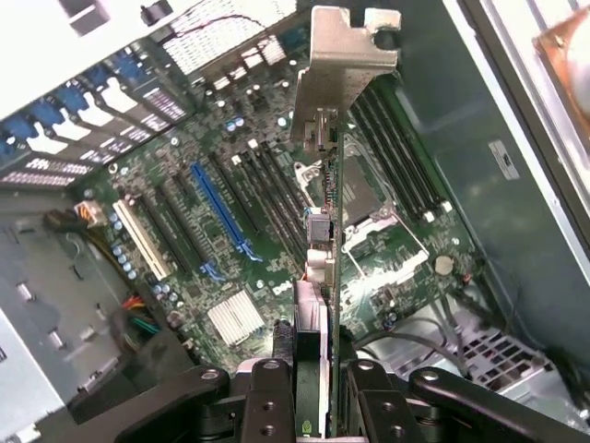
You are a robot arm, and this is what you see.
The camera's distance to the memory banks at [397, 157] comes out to 36 cm.
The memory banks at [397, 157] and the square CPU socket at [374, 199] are 5 cm apart.
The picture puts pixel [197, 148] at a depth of 36 cm.
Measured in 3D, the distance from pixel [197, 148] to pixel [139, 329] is 18 cm.
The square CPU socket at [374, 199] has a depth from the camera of 36 cm.
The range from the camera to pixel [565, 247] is 23 cm.
